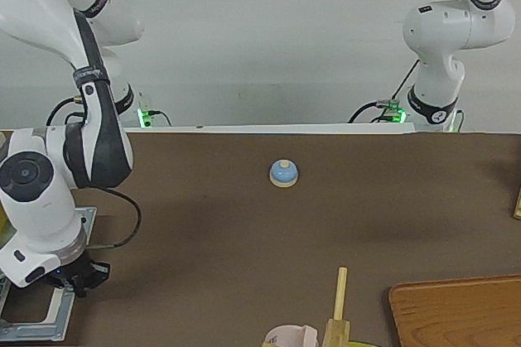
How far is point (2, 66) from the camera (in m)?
1.767
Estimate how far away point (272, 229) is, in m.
1.077
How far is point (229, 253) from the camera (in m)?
1.041
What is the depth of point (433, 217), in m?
1.101
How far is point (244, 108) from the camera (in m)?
1.976
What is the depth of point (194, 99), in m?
1.939
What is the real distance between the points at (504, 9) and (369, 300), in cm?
69.4
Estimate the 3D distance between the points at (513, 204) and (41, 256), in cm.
94.9
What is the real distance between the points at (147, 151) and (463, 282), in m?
0.759
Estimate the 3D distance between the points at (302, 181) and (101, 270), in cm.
49.8
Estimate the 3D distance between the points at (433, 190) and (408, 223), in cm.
10.8
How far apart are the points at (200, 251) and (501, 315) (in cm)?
59.8
